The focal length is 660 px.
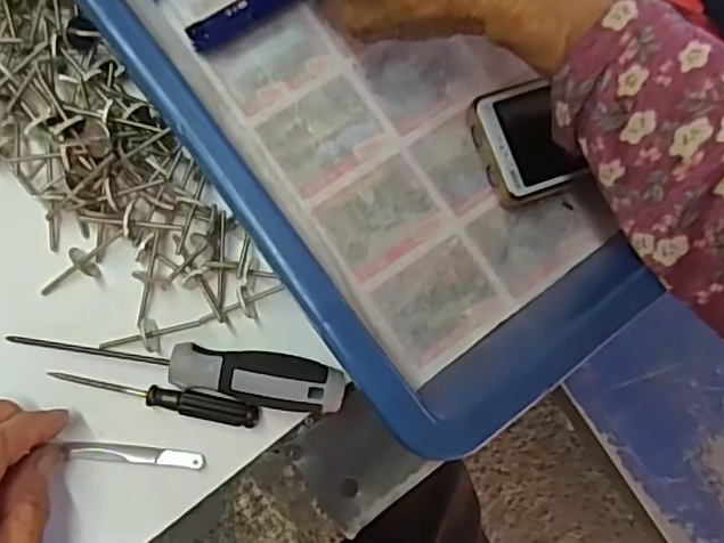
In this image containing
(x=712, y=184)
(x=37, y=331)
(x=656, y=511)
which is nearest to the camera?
(x=712, y=184)

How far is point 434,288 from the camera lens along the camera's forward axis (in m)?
0.319

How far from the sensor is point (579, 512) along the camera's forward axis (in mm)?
1041

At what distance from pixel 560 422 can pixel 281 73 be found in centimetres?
87.2

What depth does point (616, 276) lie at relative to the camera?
30.6 cm

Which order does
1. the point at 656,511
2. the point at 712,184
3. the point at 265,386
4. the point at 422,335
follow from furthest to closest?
the point at 656,511 → the point at 422,335 → the point at 265,386 → the point at 712,184

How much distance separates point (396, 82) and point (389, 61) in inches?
0.48

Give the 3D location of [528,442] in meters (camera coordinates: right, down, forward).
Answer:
(0.255, 0.262, 1.039)

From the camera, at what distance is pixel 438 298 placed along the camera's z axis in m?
0.318

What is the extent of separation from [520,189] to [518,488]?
81.4 centimetres

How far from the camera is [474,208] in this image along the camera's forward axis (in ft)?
1.080

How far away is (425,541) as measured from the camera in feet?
1.205

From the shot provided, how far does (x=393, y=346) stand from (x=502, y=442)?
0.782 meters

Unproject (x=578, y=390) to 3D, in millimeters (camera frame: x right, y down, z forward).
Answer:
(302, 167, 952)

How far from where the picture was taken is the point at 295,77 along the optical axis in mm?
323

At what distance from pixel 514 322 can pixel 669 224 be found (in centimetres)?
8.8

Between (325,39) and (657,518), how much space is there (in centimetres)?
86.9

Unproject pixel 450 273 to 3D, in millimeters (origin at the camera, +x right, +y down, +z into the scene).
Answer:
(42, 1, 321)

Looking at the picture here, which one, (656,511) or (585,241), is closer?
(585,241)

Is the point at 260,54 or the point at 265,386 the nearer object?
the point at 265,386

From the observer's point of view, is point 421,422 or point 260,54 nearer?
point 421,422

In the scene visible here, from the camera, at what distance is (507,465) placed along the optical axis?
102.3cm

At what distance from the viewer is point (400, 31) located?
0.277 metres
